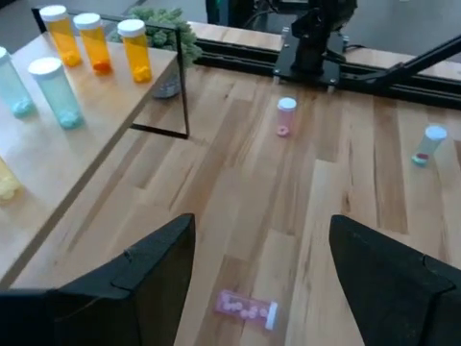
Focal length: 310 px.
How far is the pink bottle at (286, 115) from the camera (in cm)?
51.7
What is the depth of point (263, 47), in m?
0.69
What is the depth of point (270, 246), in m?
0.39
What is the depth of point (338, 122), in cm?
54.0
